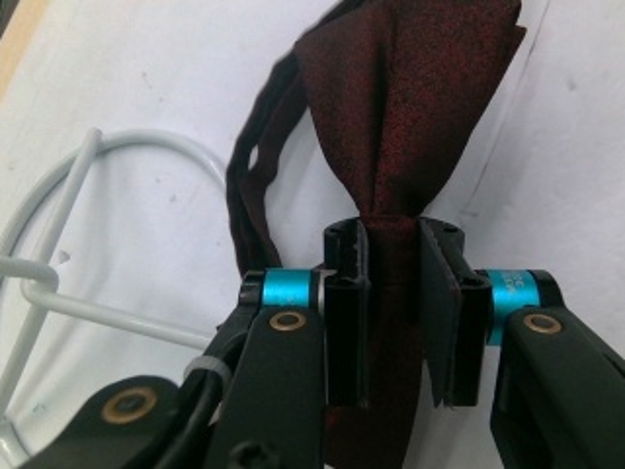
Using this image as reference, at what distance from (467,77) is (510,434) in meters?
0.068

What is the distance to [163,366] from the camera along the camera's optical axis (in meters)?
0.155

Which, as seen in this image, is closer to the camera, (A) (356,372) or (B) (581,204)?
(A) (356,372)

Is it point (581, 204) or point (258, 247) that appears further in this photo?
point (258, 247)

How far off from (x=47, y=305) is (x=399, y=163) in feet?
0.393

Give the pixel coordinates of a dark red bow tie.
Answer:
(405,108)

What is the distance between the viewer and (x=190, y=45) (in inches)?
7.17

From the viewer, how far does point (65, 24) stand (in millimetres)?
223

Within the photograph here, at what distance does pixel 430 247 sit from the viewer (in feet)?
0.267

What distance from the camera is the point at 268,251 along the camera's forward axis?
14.0cm

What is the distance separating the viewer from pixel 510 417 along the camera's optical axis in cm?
6.4

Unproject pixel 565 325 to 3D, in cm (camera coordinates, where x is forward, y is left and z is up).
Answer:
(6.2, -3.9, -1.4)

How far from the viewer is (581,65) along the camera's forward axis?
0.374ft

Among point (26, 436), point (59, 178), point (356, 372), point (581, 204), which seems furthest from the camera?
point (59, 178)

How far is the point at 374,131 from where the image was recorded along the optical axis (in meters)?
0.095

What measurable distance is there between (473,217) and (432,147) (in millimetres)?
37

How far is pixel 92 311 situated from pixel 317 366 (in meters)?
0.114

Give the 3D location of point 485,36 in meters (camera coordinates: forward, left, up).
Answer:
(0.083, -0.035, 0.041)
